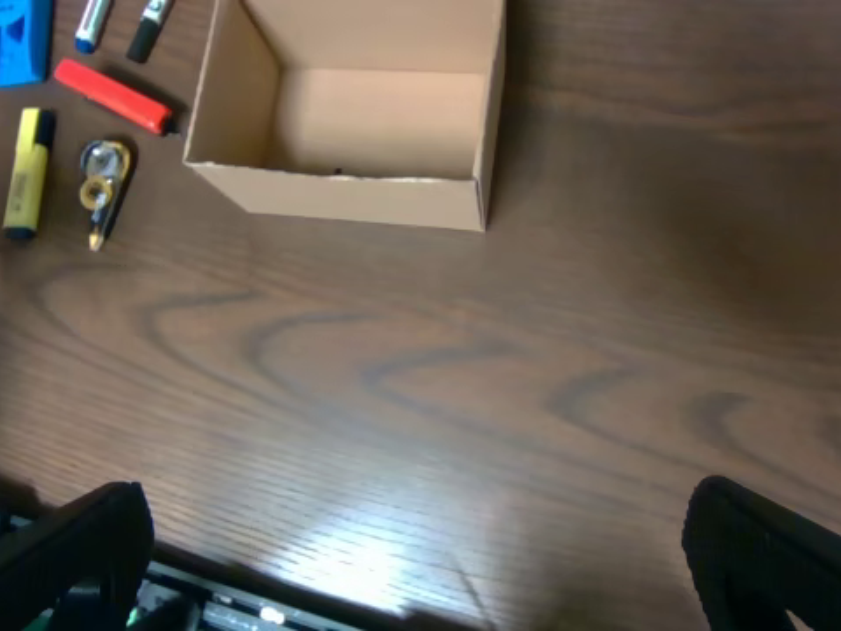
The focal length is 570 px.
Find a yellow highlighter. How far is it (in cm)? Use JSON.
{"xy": [37, 120], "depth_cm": 48.7}
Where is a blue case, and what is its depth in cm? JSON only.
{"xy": [14, 27], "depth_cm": 50.2}
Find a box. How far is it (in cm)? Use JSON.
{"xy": [344, 116], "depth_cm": 45.8}
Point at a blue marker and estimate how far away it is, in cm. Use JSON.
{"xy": [88, 34], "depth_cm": 49.7}
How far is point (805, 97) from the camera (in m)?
0.40
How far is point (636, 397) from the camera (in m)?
0.39
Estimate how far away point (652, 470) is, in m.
0.38
